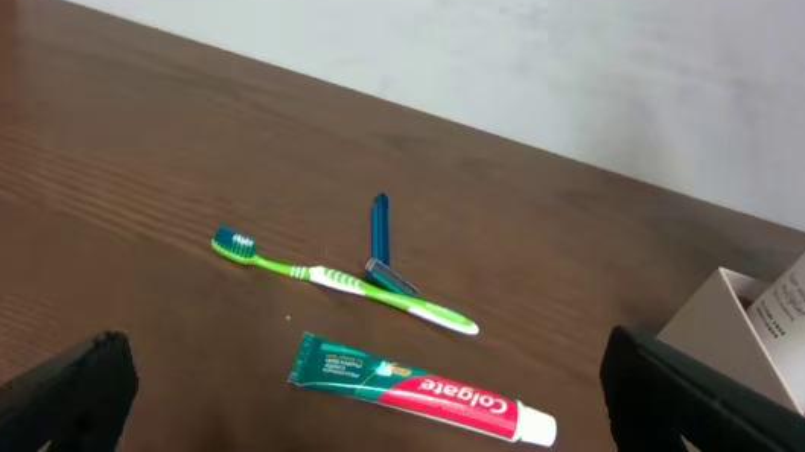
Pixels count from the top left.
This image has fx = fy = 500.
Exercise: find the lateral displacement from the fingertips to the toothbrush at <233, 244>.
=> Maybe 8.1 cm to the left.
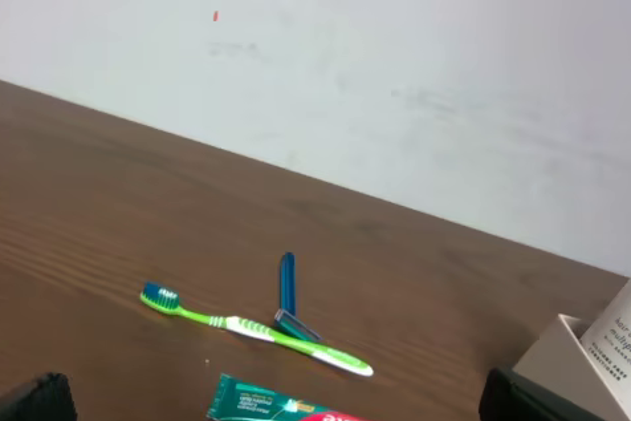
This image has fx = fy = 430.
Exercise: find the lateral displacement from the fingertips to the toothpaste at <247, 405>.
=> Maybe 1.2 cm to the left.
